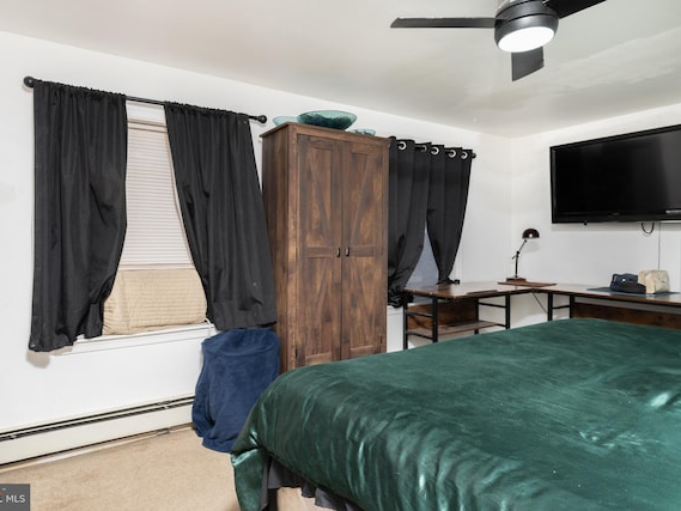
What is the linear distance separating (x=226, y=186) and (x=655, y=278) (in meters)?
3.39

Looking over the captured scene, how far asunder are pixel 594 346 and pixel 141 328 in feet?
8.48

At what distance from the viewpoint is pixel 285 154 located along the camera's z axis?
3.09 m

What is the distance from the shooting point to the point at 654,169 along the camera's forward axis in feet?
12.6

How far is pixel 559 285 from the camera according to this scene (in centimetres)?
438

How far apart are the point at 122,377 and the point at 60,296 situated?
0.66 meters

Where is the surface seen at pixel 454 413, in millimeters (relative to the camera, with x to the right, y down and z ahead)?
(311, 433, 1245)

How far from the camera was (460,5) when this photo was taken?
2219 mm

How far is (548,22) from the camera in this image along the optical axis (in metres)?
1.78

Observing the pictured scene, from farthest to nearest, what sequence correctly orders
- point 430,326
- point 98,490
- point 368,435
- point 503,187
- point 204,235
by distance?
point 503,187
point 430,326
point 204,235
point 98,490
point 368,435

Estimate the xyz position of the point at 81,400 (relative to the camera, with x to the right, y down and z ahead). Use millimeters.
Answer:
(-1601, 896, 2759)

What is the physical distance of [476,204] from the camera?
4.84m

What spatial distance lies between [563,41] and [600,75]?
2.53ft

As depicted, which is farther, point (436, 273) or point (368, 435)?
point (436, 273)

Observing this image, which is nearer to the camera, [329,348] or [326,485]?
[326,485]

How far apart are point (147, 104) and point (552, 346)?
2.76 meters

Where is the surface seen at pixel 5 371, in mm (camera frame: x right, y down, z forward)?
(-1923, 666, 2547)

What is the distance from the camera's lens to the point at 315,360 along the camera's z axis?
3.22 m

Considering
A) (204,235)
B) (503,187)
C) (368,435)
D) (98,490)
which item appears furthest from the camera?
(503,187)

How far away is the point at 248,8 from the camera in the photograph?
2.26 metres

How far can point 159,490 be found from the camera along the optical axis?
7.51 feet

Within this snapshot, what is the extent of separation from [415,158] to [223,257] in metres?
2.05

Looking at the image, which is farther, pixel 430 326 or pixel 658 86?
pixel 430 326
